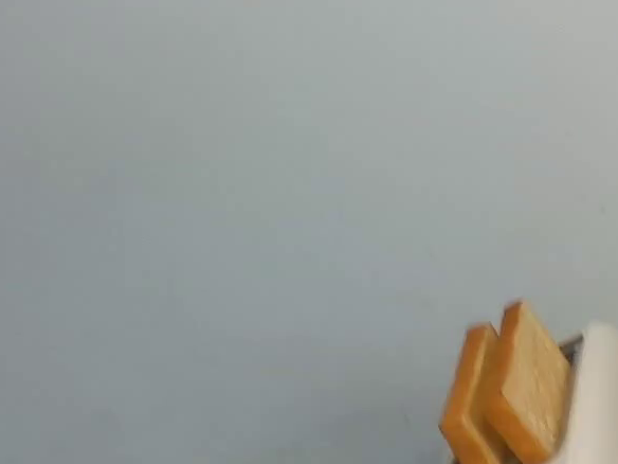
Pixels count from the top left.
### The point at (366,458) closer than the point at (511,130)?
No

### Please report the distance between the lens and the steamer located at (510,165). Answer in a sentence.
I can't find the steamer in this picture.

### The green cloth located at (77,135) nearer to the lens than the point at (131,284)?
No green cloth in view, so I can't say.

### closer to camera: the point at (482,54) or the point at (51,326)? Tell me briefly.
Should be the point at (482,54).

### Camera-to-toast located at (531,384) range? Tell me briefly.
Close to 56.7 cm.

